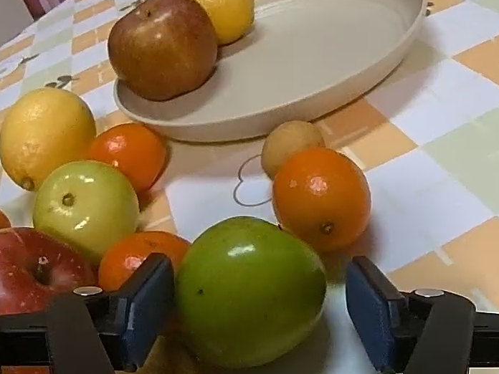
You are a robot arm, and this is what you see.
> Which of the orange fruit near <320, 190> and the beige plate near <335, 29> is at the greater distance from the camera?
The farther one is the beige plate.
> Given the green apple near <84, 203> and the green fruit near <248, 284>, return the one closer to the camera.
It looks like the green fruit is nearer.
